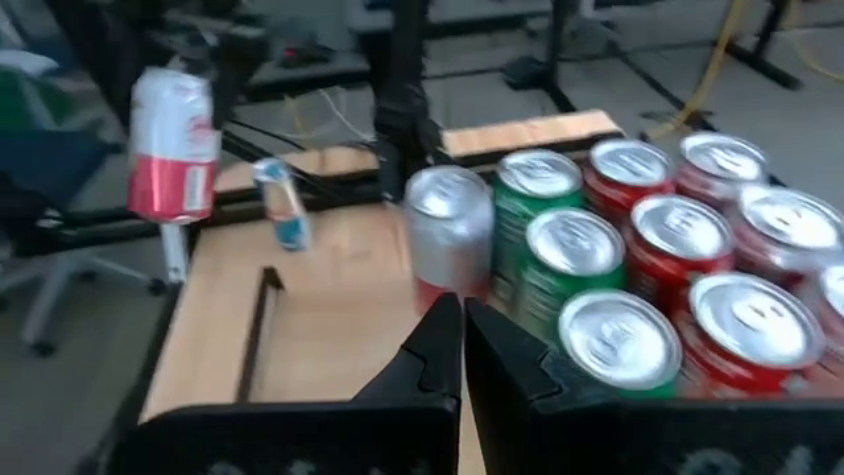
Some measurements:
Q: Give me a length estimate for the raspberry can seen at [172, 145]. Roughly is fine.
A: Measured end to end, the raspberry can seen at [172, 145] is approximately 12 centimetres.
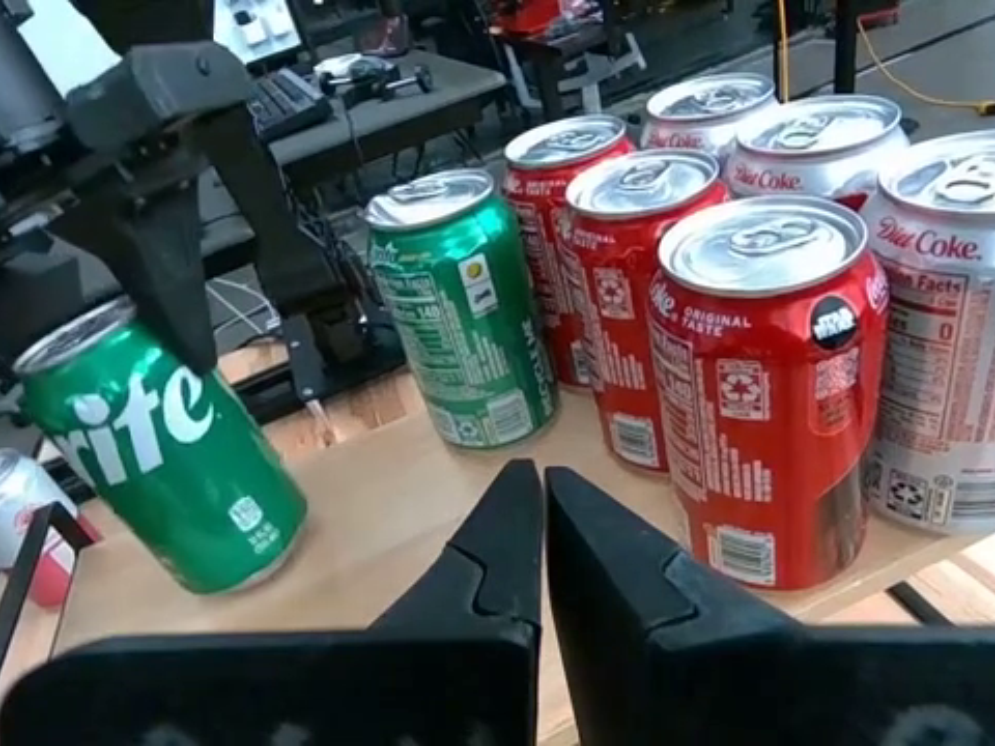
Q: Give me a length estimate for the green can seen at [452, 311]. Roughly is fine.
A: Measured end to end, the green can seen at [452, 311] is approximately 12 centimetres.
